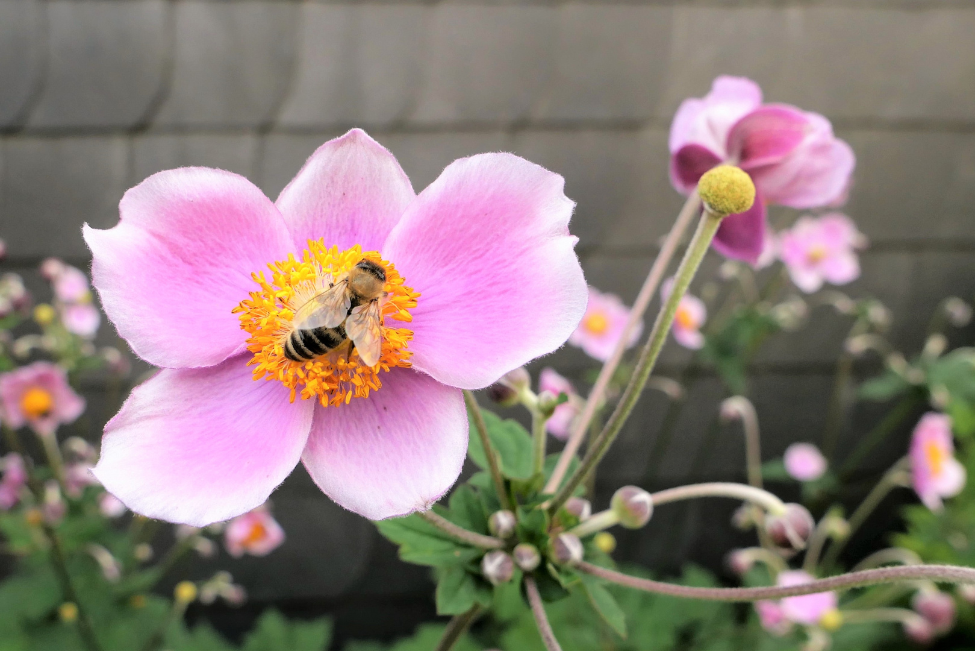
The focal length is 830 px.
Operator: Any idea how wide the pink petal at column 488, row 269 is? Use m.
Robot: 0.028 meters.
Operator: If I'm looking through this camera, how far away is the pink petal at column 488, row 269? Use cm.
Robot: 10.2 centimeters.
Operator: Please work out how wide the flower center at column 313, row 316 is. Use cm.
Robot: 2.2 centimeters.
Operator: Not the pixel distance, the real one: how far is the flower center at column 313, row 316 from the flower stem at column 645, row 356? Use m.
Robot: 0.042 meters.
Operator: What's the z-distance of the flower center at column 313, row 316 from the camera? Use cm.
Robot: 10.4 centimeters.
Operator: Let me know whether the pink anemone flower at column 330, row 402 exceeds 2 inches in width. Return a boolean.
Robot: True
